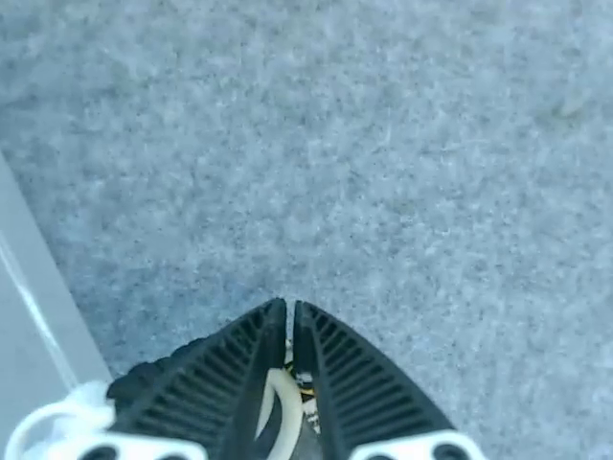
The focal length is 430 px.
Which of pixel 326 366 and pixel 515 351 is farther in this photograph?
pixel 515 351

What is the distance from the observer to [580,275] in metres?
0.141

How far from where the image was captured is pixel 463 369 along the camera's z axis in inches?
5.31

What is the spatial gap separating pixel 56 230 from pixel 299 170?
0.265ft

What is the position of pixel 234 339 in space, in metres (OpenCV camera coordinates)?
(-0.021, 0.027, 0.107)

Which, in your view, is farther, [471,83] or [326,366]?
[471,83]

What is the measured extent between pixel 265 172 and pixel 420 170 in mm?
52

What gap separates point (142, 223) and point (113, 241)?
1.0 cm

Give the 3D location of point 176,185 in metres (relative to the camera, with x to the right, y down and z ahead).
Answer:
(-0.047, -0.015, 0.143)

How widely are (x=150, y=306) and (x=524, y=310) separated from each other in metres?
0.119

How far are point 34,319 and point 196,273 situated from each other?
0.167 feet

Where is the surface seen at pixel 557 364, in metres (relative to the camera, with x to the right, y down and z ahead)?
(0.075, 0.042, 0.136)

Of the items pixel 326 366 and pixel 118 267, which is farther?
pixel 118 267

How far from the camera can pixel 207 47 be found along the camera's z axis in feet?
0.501

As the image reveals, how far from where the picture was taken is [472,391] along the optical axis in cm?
13.4

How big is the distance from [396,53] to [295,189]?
0.061 metres

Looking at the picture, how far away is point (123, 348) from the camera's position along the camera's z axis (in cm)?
13.3

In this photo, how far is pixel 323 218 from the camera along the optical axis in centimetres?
14.2

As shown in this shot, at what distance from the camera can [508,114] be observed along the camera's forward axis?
15.1 centimetres

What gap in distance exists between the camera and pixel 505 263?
0.464 feet

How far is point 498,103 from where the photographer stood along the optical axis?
0.498 feet
